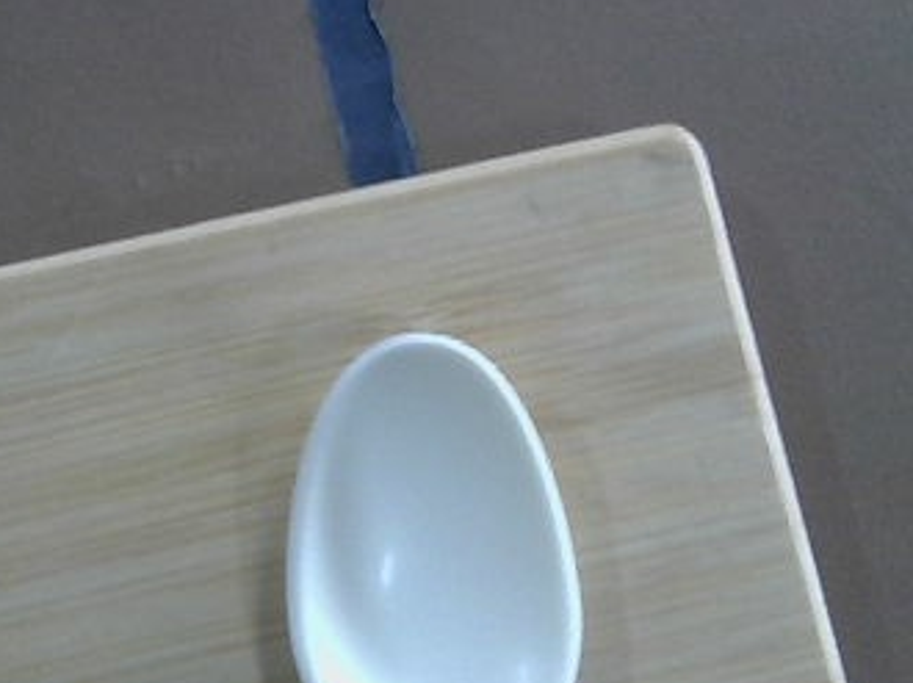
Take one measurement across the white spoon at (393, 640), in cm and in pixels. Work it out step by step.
Actual span ~ 3.5 cm
Edges: (291, 640), (579, 640)
Apparent span = 579 - 291 = 288 px
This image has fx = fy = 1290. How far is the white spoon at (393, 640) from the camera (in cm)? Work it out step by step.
Distance = focal length * actual span / apparent span = 1290 * 3.5 / 288 = 15.7 cm
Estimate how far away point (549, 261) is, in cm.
17.3
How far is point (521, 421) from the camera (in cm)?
16.2
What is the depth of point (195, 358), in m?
0.168
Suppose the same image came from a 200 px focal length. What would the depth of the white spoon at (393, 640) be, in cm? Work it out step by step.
Distance = focal length * actual span / apparent span = 200 * 3.5 / 288 = 2.4 cm
